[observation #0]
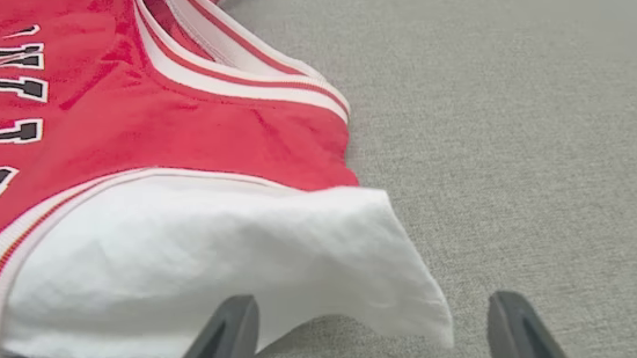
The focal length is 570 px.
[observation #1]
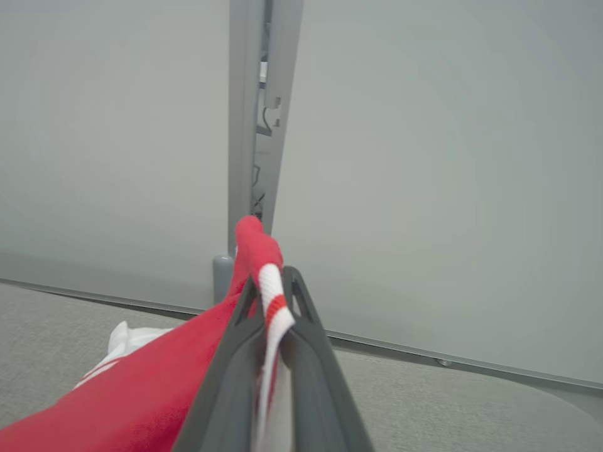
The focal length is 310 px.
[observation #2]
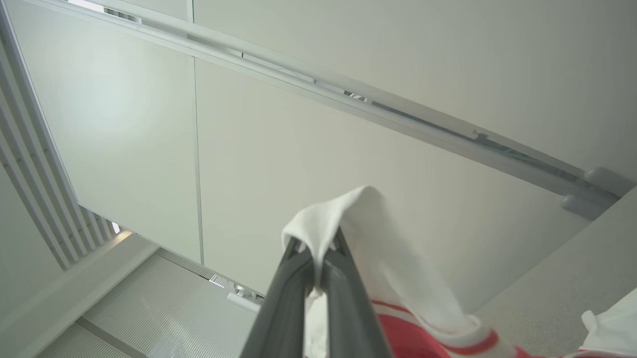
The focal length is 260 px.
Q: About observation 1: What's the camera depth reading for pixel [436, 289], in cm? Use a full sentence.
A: The z-distance from the camera to pixel [436, 289] is 55.3 centimetres.
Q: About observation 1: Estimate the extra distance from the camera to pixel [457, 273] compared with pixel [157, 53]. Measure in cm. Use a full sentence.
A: Measured from the camera, pixel [457, 273] sits behind pixel [157, 53] by 18.0 centimetres.
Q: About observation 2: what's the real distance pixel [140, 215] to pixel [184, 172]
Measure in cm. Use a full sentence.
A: The distance from pixel [140, 215] to pixel [184, 172] is 44.2 centimetres.
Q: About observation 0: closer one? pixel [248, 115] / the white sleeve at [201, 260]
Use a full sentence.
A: Of pixel [248, 115] and the white sleeve at [201, 260], the one in front from the camera's view is the white sleeve at [201, 260].
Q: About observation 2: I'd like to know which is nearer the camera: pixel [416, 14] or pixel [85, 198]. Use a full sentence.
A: Pixel [416, 14] and pixel [85, 198] differ in depth, and the closer of them is pixel [416, 14].
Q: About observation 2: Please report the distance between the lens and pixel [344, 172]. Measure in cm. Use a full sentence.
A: Along the camera's viewing axis, pixel [344, 172] is 73.8 centimetres out.
